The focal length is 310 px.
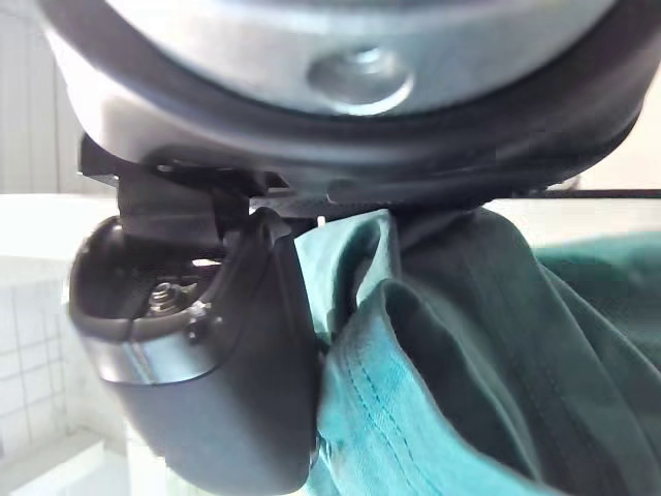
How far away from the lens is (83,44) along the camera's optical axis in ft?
0.141

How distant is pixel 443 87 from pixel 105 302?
6.9cm

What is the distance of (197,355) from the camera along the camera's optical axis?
0.165 feet

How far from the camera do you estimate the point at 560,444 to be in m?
0.076

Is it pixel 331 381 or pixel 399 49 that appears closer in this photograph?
pixel 399 49

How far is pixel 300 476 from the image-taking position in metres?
0.076

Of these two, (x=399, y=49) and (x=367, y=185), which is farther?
(x=367, y=185)

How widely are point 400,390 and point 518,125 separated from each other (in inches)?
2.10

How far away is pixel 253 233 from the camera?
65mm

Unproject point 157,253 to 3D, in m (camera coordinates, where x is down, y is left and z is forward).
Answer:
(0.000, 0.038, 0.065)

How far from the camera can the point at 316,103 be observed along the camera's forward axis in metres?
0.049

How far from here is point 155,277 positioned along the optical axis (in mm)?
64

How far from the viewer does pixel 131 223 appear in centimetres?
6.3

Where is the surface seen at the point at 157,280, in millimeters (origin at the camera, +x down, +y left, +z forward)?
(6, 36, 63)

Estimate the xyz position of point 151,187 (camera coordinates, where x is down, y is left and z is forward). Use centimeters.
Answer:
(-1.3, 3.7, 6.2)

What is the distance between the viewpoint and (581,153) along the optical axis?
2.44 inches

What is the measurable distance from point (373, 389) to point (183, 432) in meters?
0.039

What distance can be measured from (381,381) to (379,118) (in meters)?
0.051

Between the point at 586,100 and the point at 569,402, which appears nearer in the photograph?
the point at 586,100

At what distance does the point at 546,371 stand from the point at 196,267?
93 mm
